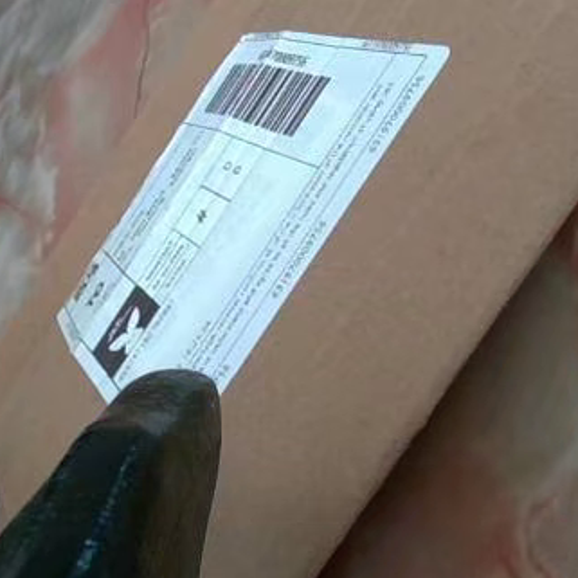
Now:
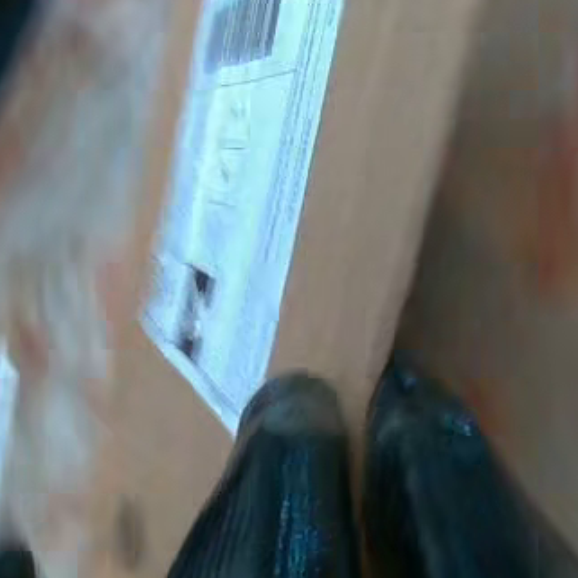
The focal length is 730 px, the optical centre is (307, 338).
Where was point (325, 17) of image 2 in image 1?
moved
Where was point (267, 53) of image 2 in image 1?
moved
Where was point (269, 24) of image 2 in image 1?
moved
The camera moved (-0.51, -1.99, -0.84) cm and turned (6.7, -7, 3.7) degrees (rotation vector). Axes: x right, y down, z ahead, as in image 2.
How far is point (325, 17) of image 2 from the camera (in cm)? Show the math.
Match in image 1: it moved, so can't triangulate
Depth by eye ≈ 12.8 cm
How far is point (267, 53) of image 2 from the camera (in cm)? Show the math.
Match in image 1: it moved, so can't triangulate
Depth by eye ≈ 14.8 cm
